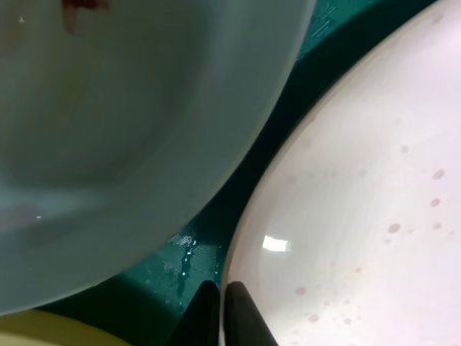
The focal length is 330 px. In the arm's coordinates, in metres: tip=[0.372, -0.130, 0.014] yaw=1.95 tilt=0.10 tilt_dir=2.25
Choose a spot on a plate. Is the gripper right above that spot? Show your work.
Plate: at (387, 245)
Going straight down, the gripper lands at: (214, 257)
Gap right in the image ≈ 0.059 m
Gap up in the image ≈ 0.005 m
Image right, in the arm's axes = (cos(yaw), sin(yaw)) = (cos(1.95), sin(1.95)) = (-0.370, 0.929)
Image up, in the arm's axes = (-sin(yaw), cos(yaw)) = (-0.929, -0.370)
Move = gap right × image right + gap up × image up = 0.059 × (-0.370, 0.929) + 0.005 × (-0.929, -0.370) = (-0.026, 0.053) m
Target = tip + move = (0.372, -0.130) + (-0.026, 0.053) = (0.346, -0.077) m
Length of the move = √((-0.026)² + 0.053²) = 0.059 m
Lined up (within 0.02 m)? 0.059 ≥ 0.02, so no
